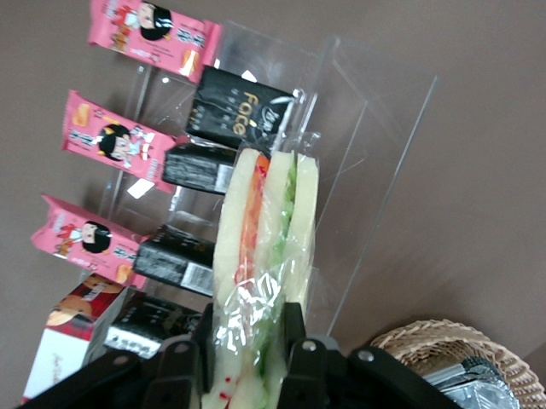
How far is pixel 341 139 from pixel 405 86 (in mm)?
89

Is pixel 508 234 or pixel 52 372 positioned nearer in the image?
pixel 52 372

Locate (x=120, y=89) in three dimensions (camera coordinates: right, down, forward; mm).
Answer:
(-170, -127, 356)

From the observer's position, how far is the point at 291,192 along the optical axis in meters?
0.164

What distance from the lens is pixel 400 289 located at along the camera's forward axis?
40.2 cm

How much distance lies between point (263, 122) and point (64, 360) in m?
0.274

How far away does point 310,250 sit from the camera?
15.9 cm

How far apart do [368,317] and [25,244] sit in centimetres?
42.6

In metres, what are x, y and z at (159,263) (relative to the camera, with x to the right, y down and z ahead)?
(-0.086, 0.044, 0.243)

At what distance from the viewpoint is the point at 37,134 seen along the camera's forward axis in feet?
1.199

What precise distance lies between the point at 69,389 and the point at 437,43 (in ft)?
1.352

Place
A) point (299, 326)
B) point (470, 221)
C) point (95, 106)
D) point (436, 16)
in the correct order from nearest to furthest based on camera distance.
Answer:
1. point (299, 326)
2. point (95, 106)
3. point (436, 16)
4. point (470, 221)

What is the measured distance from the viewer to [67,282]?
0.398 meters

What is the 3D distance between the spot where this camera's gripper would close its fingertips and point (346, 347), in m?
0.307

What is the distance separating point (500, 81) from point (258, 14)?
10.72 inches

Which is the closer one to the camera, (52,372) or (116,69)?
(52,372)

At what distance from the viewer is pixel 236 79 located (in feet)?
0.795

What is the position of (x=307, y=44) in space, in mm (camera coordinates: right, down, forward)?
(33, -171, 348)

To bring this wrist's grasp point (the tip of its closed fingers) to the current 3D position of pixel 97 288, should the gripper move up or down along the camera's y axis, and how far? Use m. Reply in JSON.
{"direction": "down", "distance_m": 0.031}

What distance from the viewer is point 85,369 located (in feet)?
0.320

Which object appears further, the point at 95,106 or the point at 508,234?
the point at 508,234

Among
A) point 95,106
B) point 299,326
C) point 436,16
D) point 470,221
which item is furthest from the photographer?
point 470,221

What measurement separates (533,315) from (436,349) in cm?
13.1

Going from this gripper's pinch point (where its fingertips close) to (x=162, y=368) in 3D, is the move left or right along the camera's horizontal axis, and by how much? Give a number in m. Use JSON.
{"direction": "left", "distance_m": 0.024}

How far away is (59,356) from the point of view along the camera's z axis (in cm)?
29.1

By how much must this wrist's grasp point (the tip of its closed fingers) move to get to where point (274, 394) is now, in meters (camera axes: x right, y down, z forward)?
(0.009, 0.019, -0.030)

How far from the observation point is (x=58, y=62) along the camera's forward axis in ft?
1.152
